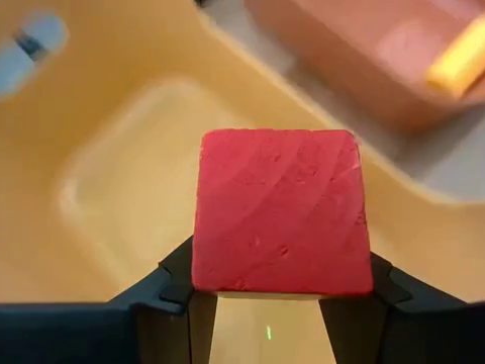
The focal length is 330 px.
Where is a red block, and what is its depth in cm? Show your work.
Pixel: (283, 241)
Opposite edges: (197, 210), (363, 213)
Size in the image = √((363 - 197)² + (213 - 210)²) = 166 px
True size ≈ 3.4 cm
Distance from the camera = focal length · true size / size in the image = 330 · 3.4 / 166 = 6.8 cm
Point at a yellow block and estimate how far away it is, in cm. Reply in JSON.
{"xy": [473, 51], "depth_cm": 20.6}
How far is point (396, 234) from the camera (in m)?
0.195
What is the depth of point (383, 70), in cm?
16.8
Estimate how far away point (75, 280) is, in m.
0.204
